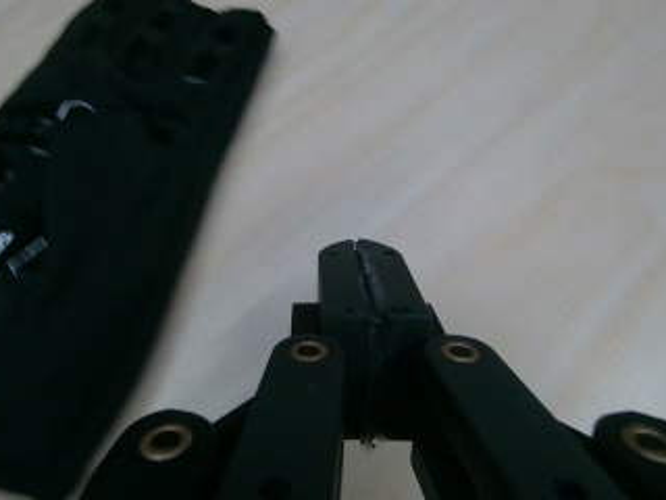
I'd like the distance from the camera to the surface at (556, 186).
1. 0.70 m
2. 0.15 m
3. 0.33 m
2. 0.15 m
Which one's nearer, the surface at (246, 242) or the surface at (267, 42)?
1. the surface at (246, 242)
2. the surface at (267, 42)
1. the surface at (246, 242)
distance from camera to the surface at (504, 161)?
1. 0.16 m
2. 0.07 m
1. 0.16 m
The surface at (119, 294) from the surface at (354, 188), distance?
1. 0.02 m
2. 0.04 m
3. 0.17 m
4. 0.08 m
4. 0.08 m
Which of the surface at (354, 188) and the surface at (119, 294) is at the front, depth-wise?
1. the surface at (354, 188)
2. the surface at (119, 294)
2. the surface at (119, 294)
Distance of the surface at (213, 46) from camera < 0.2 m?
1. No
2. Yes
2. Yes
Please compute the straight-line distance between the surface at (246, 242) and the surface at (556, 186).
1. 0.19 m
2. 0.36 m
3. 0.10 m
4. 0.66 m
3. 0.10 m
